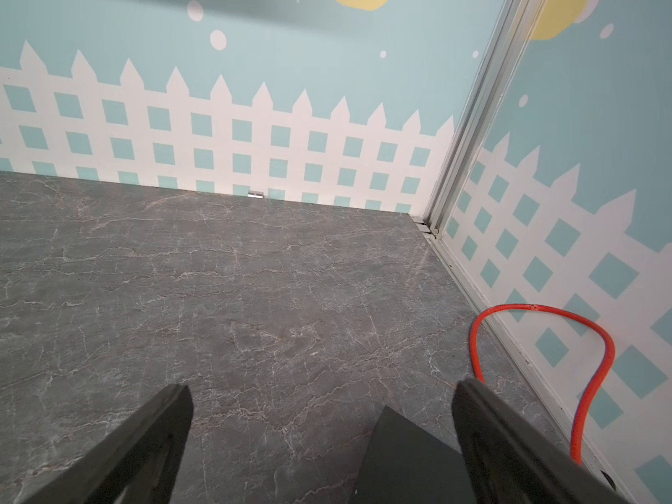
Prompt: How far does the camera sit from the spot at x=420, y=267? Use a full sentence.
Response: The estimated depth of the spot at x=420, y=267 from the camera is 39.2cm.

Prompt: From this vantage point, how far off is the spot at x=602, y=324? Use a full sentence.
Response: In camera coordinates, the spot at x=602, y=324 has a depth of 29.4cm.

Prompt: How big is the depth gap between the spot at x=656, y=242 and the spot at x=113, y=361? Use a full sentence.
Response: The camera's distance to the spot at x=656, y=242 is greater than its distance to the spot at x=113, y=361 by 4.6cm.

Prompt: Please tell me whether the spot at x=626, y=483 or the spot at x=377, y=410 is farther from the camera. Use a full sentence.
Response: When the spot at x=626, y=483 and the spot at x=377, y=410 are compared by camera distance, the farther is the spot at x=626, y=483.

Prompt: How far from the camera would you say the spot at x=339, y=355 is? Tell me briefly.
Response: The camera is separated from the spot at x=339, y=355 by 25.8cm.

Prompt: Please determine how far apart the spot at x=420, y=267 and the spot at x=113, y=361 are. Use a full sentence.
Response: The straight-line distance between the spot at x=420, y=267 and the spot at x=113, y=361 is 34.4cm.

Prompt: How distant is the spot at x=656, y=242 from the spot at x=602, y=324? Use a full sentence.
Response: The estimated distance from the spot at x=656, y=242 to the spot at x=602, y=324 is 8.4cm.

Prompt: how far apart the spot at x=339, y=355 and the spot at x=626, y=483
Use a full sentence.
Response: The vector from the spot at x=339, y=355 to the spot at x=626, y=483 has a length of 27.7cm.

